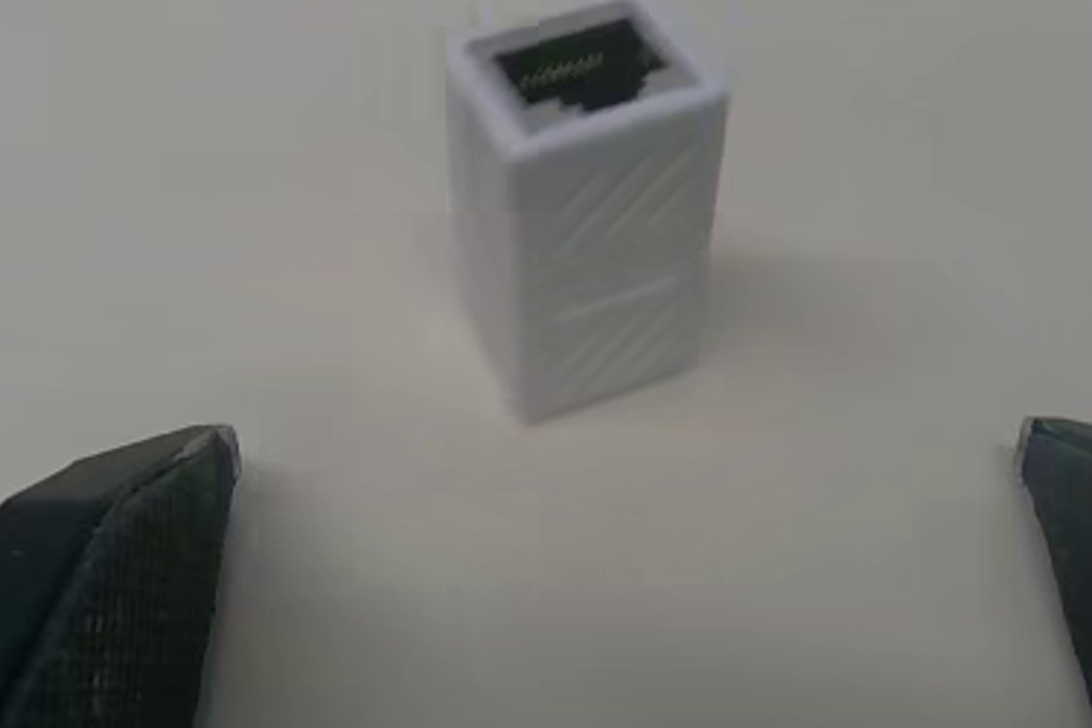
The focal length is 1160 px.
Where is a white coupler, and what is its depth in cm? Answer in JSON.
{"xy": [583, 211], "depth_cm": 9.6}
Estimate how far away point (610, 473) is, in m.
0.111
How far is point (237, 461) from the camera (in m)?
0.107
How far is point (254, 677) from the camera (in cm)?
9.8
